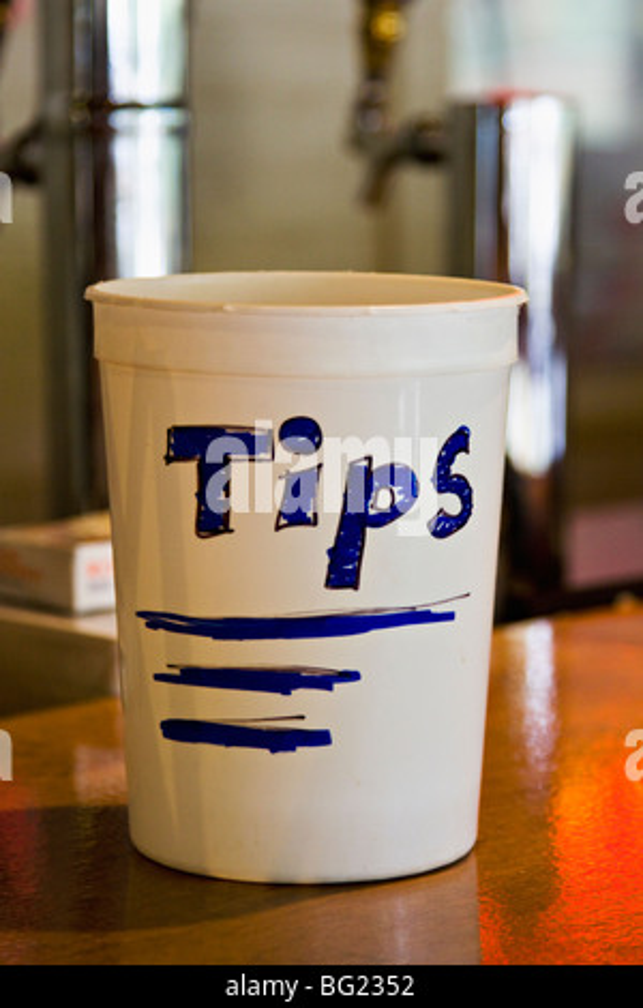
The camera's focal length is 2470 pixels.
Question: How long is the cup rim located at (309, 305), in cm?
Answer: That's around 13 cm.

